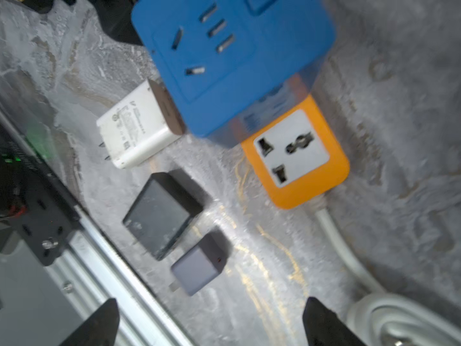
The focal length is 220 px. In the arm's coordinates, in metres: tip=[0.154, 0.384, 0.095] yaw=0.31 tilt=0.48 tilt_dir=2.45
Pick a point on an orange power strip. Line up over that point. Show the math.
Orange power strip: at (294, 156)
Spot straight below the gripper: (244, 247)
Offset right in the image: about 0.035 m
Offset up in the image: about 0.067 m
Image right, in the arm's axes = (cos(yaw), sin(yaw)) = (cos(0.31), sin(0.31)) = (0.952, 0.305)
Image up, in the arm's axes = (-sin(yaw), cos(yaw)) = (-0.305, 0.952)
Move = offset right * image right + offset up * image up = 0.035 * (0.952, 0.305) + 0.067 * (-0.305, 0.952) = (0.013, 0.074) m
New position = tip + move = (0.154, 0.384) + (0.013, 0.074) = (0.167, 0.458) m
Distance to move = sqrt(0.013^2 + 0.074^2) = 0.075 m
Lined up before moving (within 0.02 m)? 0.075 >= 0.02, so no
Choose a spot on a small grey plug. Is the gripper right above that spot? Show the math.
Small grey plug: at (199, 263)
Spot straight below the gripper: (244, 247)
Offset right in the image: about -0.030 m
Offset up in the image: about -0.006 m
Image right, in the arm's axes = (cos(yaw), sin(yaw)) = (cos(0.31), sin(0.31)) = (0.952, 0.305)
Image up, in the arm's axes = (-sin(yaw), cos(yaw)) = (-0.305, 0.952)
Move = offset right * image right + offset up * image up = -0.030 * (0.952, 0.305) + (-0.006) * (-0.305, 0.952) = (-0.027, -0.015) m
New position = tip + move = (0.154, 0.384) + (-0.027, -0.015) = (0.127, 0.369) m
Distance to move = sqrt((-0.027)^2 + (-0.015)^2) = 0.031 m
Lined up (within 0.02 m)? 0.031 >= 0.02, so no
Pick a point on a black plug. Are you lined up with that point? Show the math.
Black plug: at (163, 213)
Spot straight below the gripper: (244, 247)
Offset right in the image: about -0.060 m
Offset up in the image: about 0.028 m
Image right, in the arm's axes = (cos(yaw), sin(yaw)) = (cos(0.31), sin(0.31)) = (0.952, 0.305)
Image up, in the arm's axes = (-sin(yaw), cos(yaw)) = (-0.305, 0.952)
Move = offset right * image right + offset up * image up = -0.060 * (0.952, 0.305) + 0.028 * (-0.305, 0.952) = (-0.066, 0.008) m
New position = tip + move = (0.154, 0.384) + (-0.066, 0.008) = (0.088, 0.392) m
Distance to move = sqrt((-0.066)^2 + 0.008^2) = 0.066 m
Lined up (within 0.02 m)? 0.066 >= 0.02, so no
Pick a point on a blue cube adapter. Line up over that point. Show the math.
Blue cube adapter: at (231, 60)
Spot straight below the gripper: (244, 247)
Offset right in the image: about 0.007 m (measured in the arm's xy plane; from this camera angle, the point appears left of the landing spot)
Offset up in the image: about 0.097 m
Image right, in the arm's axes = (cos(yaw), sin(yaw)) = (cos(0.31), sin(0.31)) = (0.952, 0.305)
Image up, in the arm's axes = (-sin(yaw), cos(yaw)) = (-0.305, 0.952)
Move = offset right * image right + offset up * image up = 0.007 * (0.952, 0.305) + 0.097 * (-0.305, 0.952) = (-0.023, 0.094) m
New position = tip + move = (0.154, 0.384) + (-0.023, 0.094) = (0.131, 0.478) m
Distance to move = sqrt((-0.023)^2 + 0.094^2) = 0.097 m
Lined up before moving (within 0.02 m)? 0.097 >= 0.02, so no
